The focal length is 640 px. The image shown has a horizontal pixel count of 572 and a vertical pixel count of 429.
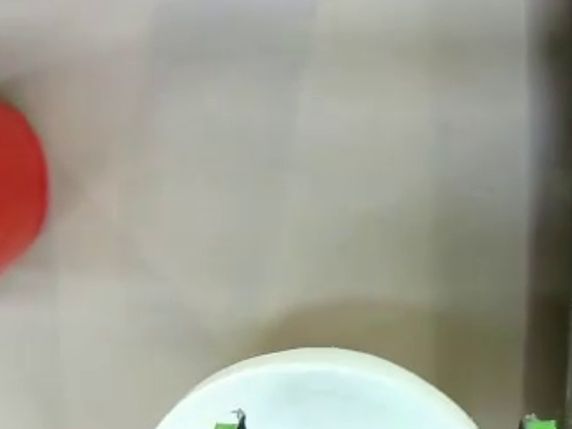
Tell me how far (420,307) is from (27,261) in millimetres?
143

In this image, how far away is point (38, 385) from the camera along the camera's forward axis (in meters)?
0.235

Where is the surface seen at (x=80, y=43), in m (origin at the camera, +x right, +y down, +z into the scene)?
(-0.071, -0.058, 0.207)

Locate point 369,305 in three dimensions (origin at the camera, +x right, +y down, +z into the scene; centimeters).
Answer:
(2.7, 3.0, 20.6)

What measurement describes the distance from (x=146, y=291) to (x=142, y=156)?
0.152 feet

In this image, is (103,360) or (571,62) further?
(103,360)

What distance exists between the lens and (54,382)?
0.234 meters

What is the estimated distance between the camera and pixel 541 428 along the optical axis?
11.9 cm

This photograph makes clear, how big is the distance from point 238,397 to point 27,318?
10.9 cm

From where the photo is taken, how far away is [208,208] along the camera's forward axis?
0.210 meters

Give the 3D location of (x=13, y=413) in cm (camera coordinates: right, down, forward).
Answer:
(-11.5, 7.9, 24.1)

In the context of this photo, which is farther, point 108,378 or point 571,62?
point 108,378

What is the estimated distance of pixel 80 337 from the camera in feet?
0.747

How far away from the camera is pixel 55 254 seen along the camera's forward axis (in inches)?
8.80

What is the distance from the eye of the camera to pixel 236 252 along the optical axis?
21.1 cm

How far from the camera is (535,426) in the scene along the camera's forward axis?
120 millimetres

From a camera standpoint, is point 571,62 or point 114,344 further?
point 114,344

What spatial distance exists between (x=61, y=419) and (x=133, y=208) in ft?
0.305

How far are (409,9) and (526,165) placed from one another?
60 mm

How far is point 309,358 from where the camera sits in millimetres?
163

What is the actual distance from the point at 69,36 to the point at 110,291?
0.089 m
